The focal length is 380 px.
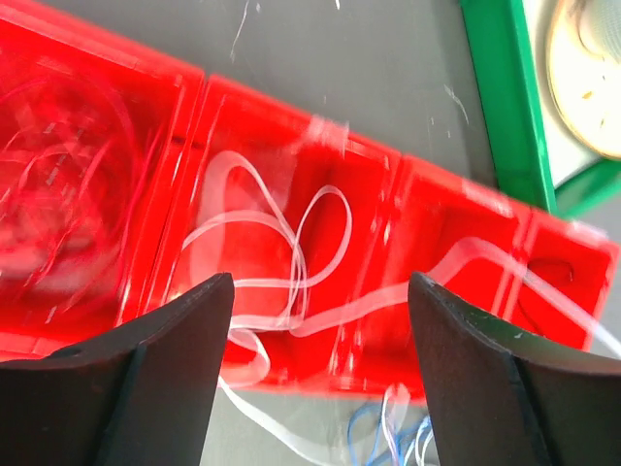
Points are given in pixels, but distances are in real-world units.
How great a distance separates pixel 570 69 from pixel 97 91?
15.10 inches

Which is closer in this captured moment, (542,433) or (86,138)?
(542,433)

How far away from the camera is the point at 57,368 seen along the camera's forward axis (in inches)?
2.10

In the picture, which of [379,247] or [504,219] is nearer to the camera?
[379,247]

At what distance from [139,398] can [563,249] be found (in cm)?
36.1

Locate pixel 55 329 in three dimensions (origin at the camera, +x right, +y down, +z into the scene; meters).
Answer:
(-0.149, 0.055, 0.216)

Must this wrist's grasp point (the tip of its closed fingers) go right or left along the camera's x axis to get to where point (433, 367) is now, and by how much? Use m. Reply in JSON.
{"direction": "right", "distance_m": 0.035}

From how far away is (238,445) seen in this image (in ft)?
1.000

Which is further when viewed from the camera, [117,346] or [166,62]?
[166,62]

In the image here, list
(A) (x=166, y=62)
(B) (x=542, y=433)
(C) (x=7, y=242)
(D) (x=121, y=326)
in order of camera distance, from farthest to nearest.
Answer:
1. (C) (x=7, y=242)
2. (A) (x=166, y=62)
3. (D) (x=121, y=326)
4. (B) (x=542, y=433)

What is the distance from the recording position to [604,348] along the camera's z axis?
1.556 feet

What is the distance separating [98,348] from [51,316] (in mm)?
189

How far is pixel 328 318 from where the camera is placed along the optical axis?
249mm

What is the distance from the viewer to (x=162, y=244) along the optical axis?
187mm

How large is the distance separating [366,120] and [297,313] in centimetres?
16.2

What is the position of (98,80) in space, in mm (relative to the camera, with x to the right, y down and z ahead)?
(-107, -76, 185)

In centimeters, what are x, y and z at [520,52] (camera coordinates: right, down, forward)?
(15.3, -13.5, 28.0)

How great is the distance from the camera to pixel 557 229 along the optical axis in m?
0.290

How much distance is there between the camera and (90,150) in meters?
0.226

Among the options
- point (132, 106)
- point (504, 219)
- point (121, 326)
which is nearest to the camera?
point (121, 326)

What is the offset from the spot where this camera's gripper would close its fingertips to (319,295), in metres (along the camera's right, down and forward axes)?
(0.002, 0.025, 0.119)

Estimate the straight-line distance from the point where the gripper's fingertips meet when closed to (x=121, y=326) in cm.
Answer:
7.5

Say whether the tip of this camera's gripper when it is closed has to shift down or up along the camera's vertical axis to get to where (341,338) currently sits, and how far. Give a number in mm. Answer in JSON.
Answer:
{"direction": "down", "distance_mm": 46}

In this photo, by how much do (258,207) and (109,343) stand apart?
205mm

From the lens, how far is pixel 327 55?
286mm

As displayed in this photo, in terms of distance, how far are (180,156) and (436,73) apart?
0.791 ft

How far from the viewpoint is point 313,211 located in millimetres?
295
